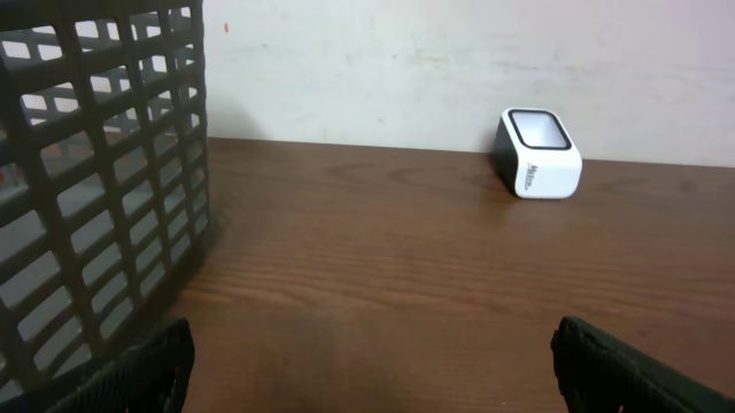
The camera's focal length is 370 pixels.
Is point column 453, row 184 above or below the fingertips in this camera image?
In the camera image, point column 453, row 184 is above the fingertips.
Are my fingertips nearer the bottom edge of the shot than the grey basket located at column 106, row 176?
Yes.
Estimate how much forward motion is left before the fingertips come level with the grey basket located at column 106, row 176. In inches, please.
Roughly 4.4in.
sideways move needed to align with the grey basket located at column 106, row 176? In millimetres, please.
Should be 140mm to the left.
